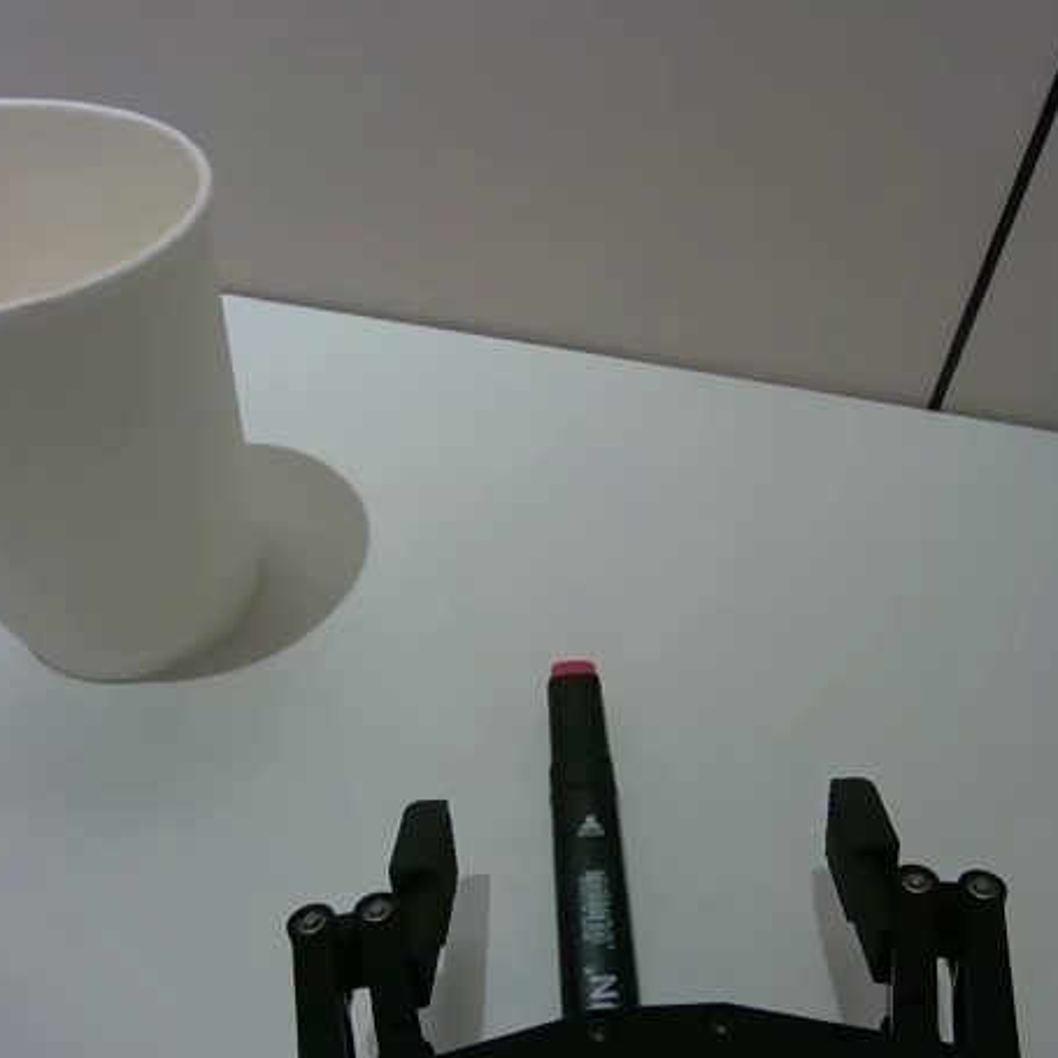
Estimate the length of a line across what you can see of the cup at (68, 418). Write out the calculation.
Physical span ≈ 13.7 cm
Opposite edges: (68, 103), (68, 673)
Span in the image = 673 - 103 = 570 px
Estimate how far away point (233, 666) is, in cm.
24.6
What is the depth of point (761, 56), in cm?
26.6
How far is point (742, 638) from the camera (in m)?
0.262
